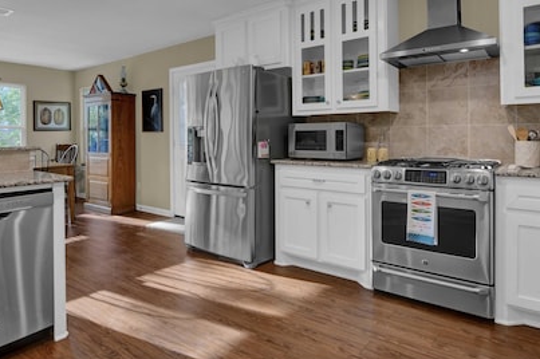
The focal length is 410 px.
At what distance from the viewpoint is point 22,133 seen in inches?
270

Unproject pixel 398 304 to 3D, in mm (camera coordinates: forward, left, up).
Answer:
(2958, -889, -862)

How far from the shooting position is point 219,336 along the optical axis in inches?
96.5

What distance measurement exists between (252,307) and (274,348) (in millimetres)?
557

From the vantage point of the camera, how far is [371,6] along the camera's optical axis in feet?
10.8

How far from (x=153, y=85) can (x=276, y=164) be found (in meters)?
3.19

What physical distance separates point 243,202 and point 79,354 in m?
1.83

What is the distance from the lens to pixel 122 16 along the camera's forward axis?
4152 millimetres

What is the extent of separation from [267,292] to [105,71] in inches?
211

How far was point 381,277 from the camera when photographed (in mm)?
3098

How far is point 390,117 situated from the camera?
3.61 meters

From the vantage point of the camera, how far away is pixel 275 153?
3.83 meters

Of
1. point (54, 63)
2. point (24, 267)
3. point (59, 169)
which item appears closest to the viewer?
point (24, 267)

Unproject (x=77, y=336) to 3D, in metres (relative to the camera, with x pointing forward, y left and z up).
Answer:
(2.42, 1.14, -0.92)

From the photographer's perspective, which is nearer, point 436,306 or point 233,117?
point 436,306

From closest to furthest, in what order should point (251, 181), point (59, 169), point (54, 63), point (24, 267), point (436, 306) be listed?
1. point (24, 267)
2. point (436, 306)
3. point (251, 181)
4. point (59, 169)
5. point (54, 63)

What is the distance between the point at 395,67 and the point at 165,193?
381 cm

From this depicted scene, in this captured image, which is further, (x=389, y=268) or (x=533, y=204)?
(x=389, y=268)

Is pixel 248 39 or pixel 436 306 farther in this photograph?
pixel 248 39

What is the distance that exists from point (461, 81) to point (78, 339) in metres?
3.25

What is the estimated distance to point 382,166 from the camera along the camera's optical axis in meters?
3.04

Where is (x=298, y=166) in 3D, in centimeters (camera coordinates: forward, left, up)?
(355, -24, 12)

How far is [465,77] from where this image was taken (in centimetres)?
321
